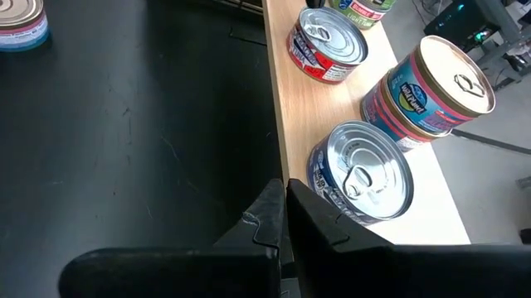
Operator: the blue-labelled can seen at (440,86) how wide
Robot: Around 2.9 inches across.
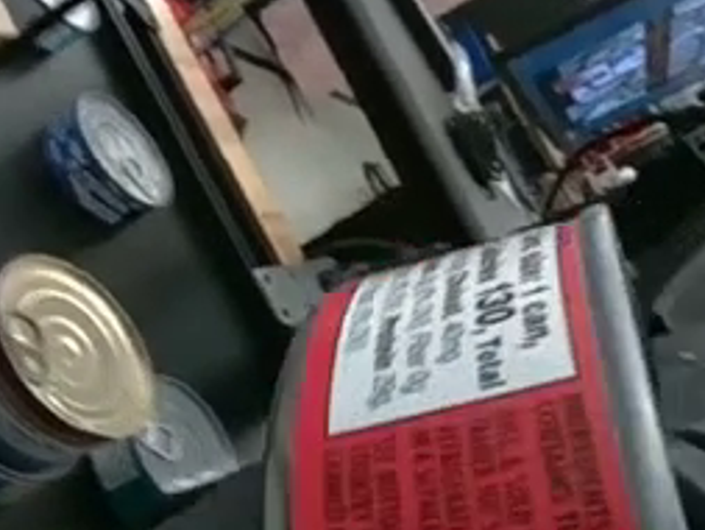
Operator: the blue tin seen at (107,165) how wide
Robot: Around 3.1 inches across.
